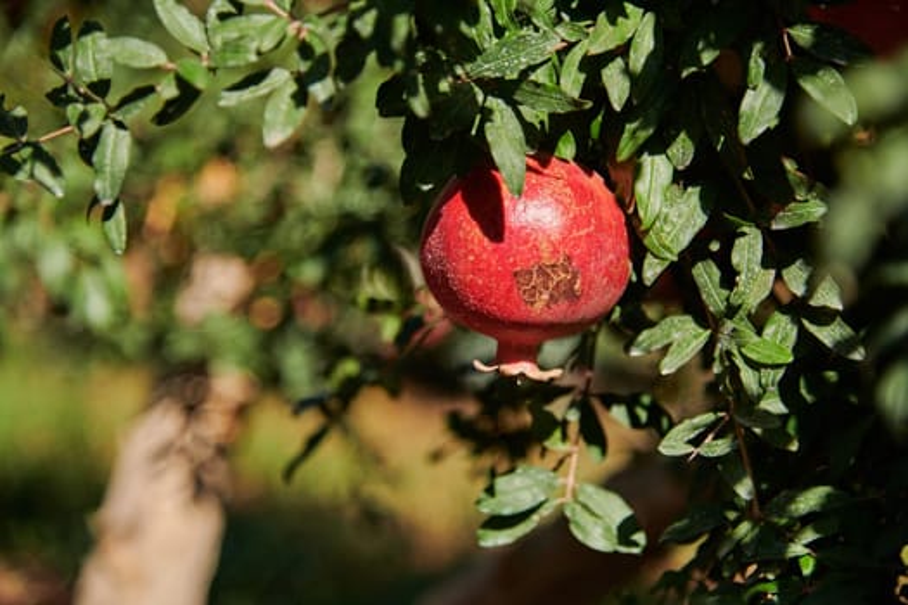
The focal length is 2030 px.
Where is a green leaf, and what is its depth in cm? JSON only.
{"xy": [507, 144], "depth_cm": 79.7}
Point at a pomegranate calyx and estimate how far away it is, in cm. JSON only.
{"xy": [519, 370], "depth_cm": 87.7}
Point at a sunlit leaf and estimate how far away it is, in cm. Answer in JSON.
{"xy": [825, 89], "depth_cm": 81.0}
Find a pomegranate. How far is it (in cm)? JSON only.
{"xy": [526, 258], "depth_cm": 82.9}
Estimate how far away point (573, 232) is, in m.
0.829
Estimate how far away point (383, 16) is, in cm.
75.7
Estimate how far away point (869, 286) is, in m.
0.936
